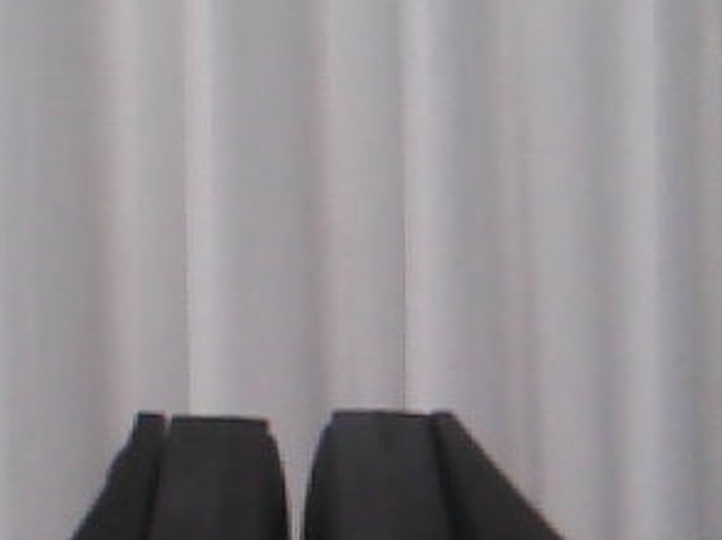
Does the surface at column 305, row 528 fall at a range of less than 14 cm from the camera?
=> yes
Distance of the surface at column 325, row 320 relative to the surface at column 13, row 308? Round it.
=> around 19 cm
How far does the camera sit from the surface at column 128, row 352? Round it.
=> around 74 cm
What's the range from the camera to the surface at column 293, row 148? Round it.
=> around 71 cm
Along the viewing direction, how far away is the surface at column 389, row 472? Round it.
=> around 11 cm
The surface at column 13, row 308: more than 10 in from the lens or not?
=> yes
